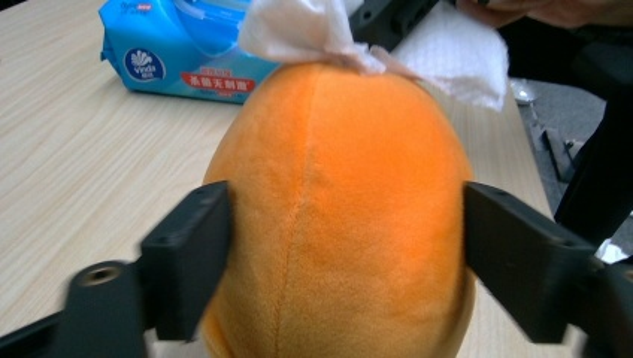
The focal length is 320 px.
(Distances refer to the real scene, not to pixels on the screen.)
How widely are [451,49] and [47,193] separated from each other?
0.817 feet

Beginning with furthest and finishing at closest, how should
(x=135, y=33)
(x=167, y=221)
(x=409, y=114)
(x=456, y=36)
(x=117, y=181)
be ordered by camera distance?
(x=135, y=33) > (x=117, y=181) > (x=456, y=36) > (x=409, y=114) > (x=167, y=221)

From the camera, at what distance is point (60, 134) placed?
0.246 m

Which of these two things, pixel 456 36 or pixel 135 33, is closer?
pixel 456 36

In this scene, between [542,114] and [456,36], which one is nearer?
[456,36]

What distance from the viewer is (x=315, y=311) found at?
2.83 inches

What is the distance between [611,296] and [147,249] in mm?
85

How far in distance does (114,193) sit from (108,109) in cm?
9.8

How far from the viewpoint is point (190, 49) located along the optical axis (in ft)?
0.795

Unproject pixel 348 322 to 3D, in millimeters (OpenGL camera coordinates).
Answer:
(7, -32, -72)

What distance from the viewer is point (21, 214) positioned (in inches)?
7.73

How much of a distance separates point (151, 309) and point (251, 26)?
93 mm

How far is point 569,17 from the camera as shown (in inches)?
7.54

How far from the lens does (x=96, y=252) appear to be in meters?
0.181

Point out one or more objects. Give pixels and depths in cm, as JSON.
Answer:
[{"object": "orange plush toy", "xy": [336, 217], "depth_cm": 7.5}, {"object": "white wipe", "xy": [314, 30], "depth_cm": 10.7}, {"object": "blue pack", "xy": [179, 55], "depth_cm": 24.6}]

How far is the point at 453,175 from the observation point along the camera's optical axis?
0.092m

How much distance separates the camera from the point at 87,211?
20.0 centimetres

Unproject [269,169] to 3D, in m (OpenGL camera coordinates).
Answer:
(-0.011, 0.002, -0.082)
